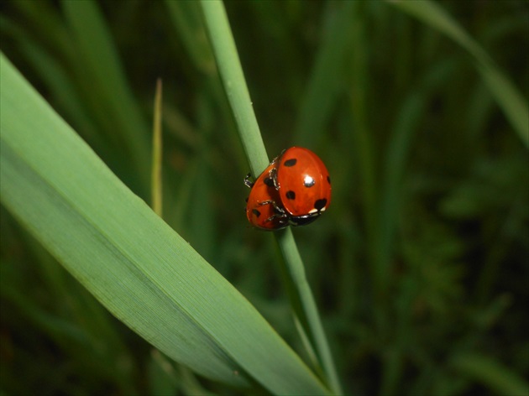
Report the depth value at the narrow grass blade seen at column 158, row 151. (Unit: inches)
It's roughly 3.4 inches from the lens.
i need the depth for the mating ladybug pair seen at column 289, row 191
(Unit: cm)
The camera is 7.7 centimetres from the mating ladybug pair seen at column 289, row 191.
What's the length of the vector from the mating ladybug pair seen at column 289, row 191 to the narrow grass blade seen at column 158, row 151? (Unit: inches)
Around 0.7 inches.
